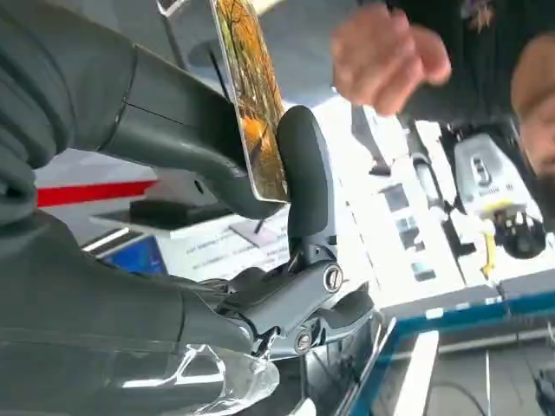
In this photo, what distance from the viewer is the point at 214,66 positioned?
8.542ft

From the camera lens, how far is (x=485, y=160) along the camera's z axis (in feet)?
5.452

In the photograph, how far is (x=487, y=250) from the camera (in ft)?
5.715

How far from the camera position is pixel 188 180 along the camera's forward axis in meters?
1.098

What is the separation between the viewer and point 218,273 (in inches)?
228.51

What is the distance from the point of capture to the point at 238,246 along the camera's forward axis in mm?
5692

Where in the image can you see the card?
(252, 96)

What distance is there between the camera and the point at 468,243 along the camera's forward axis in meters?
5.355
